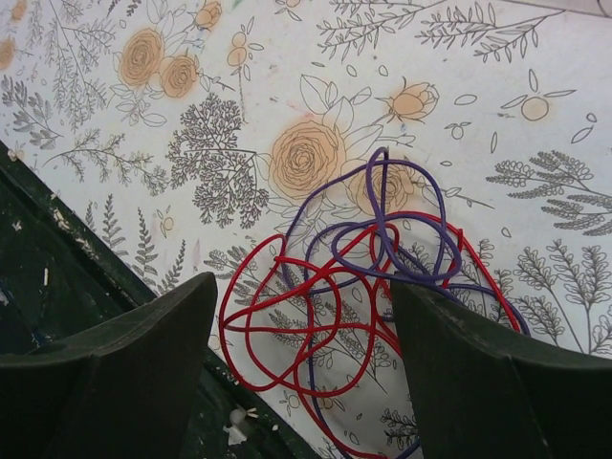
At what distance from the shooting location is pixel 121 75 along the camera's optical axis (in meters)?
0.250

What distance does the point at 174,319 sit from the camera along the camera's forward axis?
10.4 cm

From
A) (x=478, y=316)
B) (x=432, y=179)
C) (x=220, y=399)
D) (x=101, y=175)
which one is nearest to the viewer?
(x=478, y=316)

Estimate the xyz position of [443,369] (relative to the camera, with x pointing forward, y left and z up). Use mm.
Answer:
(94, -35, -34)

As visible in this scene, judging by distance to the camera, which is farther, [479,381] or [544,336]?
[544,336]

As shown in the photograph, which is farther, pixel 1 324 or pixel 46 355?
pixel 1 324

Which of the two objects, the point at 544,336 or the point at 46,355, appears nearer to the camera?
the point at 46,355

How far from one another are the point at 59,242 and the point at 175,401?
220 millimetres

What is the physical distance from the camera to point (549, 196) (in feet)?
0.449

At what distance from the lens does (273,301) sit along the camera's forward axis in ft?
0.585

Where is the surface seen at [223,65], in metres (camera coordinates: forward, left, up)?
(0.212, 0.047, 0.095)

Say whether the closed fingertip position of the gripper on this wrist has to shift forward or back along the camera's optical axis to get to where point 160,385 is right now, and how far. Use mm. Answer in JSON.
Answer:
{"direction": "back", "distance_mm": 55}

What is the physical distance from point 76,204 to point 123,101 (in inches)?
3.04

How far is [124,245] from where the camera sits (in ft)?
0.756

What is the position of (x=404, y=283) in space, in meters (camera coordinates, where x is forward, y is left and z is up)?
(0.132, -0.035, -0.018)

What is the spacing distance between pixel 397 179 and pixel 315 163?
0.041 metres

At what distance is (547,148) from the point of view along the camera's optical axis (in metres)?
0.139

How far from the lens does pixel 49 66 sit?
0.289 meters

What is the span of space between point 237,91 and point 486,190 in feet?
0.451

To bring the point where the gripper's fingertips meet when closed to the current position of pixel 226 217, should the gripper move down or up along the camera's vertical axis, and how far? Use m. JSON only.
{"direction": "up", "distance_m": 0.028}

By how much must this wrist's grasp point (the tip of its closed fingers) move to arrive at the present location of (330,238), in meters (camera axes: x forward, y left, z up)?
(0.023, -0.012, 0.017)

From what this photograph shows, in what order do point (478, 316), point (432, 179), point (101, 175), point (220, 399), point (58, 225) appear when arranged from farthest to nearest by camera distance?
point (58, 225) → point (101, 175) → point (220, 399) → point (432, 179) → point (478, 316)

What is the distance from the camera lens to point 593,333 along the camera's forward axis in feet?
0.416

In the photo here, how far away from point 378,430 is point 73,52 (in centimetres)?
32.2

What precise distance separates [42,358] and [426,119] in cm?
15.3

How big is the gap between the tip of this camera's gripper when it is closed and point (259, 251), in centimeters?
4.6

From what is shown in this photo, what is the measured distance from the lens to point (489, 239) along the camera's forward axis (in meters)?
0.144
